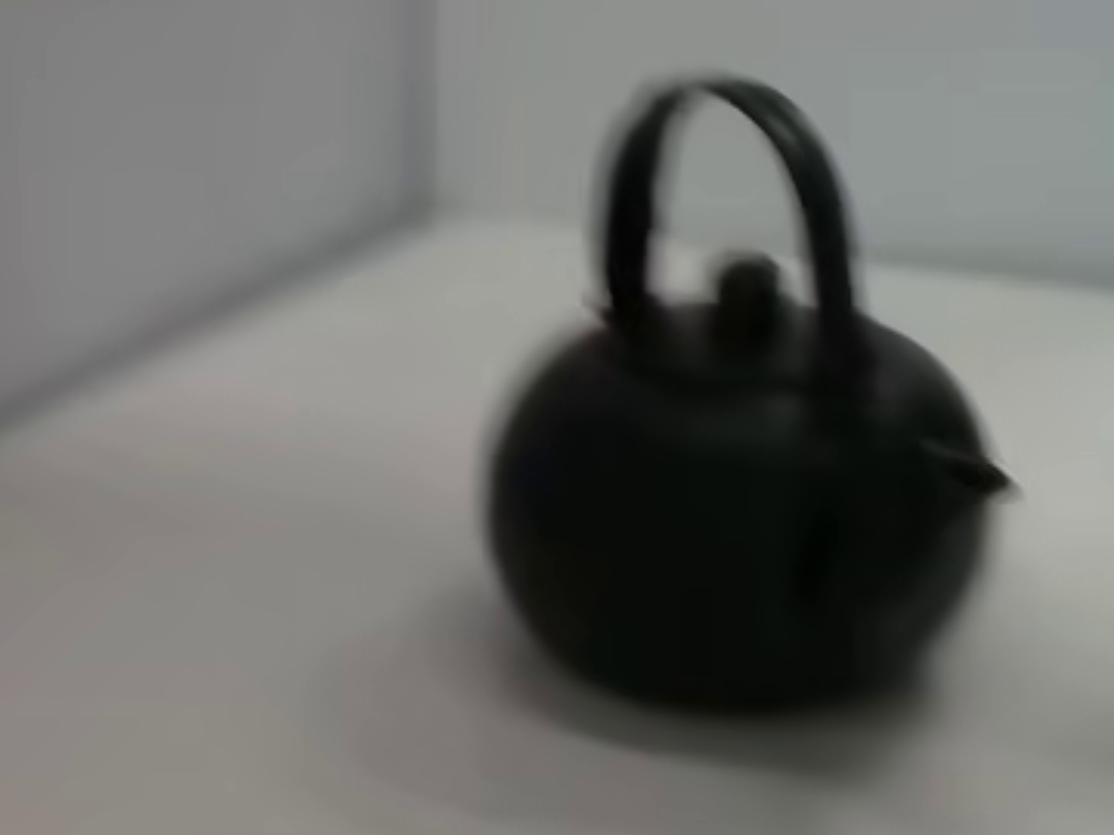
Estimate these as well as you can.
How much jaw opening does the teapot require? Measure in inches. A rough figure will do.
4 inches

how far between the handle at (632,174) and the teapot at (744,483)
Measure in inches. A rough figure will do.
3 inches

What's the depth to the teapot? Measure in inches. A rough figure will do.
17 inches

